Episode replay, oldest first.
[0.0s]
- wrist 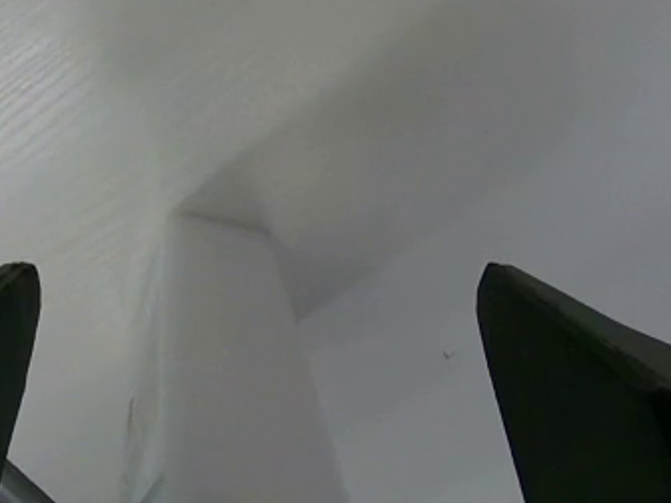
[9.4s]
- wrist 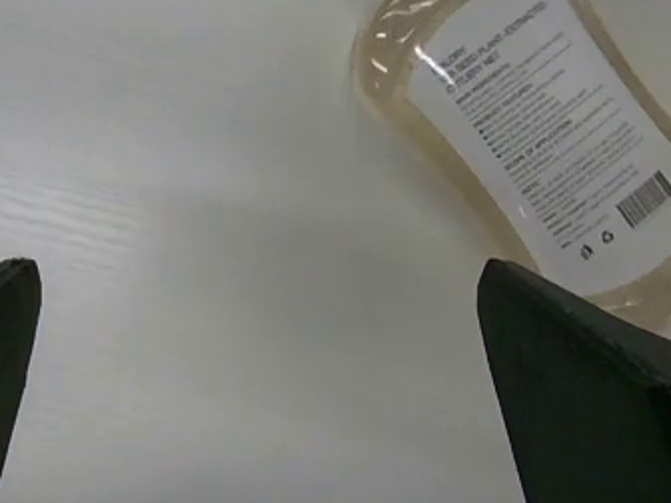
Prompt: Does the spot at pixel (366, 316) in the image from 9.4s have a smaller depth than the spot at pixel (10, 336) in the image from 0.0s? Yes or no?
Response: No.

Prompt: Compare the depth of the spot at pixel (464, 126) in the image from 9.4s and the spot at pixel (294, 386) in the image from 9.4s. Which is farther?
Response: The spot at pixel (294, 386) in the image from 9.4s.

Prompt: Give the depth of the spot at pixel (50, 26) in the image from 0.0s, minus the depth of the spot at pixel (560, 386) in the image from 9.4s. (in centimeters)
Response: 15.2 centimeters.

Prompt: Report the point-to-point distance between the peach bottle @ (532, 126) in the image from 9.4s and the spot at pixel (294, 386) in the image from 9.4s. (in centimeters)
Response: 13.8 centimeters.

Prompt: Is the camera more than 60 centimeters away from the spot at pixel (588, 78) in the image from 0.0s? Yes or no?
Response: No.

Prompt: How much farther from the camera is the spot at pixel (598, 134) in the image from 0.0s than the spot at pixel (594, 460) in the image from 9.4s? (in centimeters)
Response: 22.7 centimeters.

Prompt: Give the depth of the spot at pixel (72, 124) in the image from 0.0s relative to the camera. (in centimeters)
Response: 28.5 centimeters.

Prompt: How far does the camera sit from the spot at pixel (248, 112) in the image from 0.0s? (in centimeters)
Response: 29.7 centimeters.

